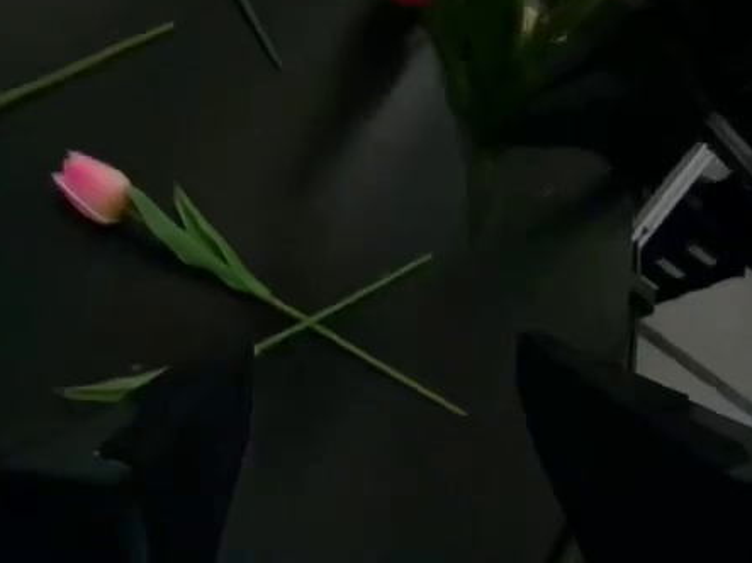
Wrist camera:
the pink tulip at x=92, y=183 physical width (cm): 4.5
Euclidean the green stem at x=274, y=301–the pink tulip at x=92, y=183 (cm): 14.0
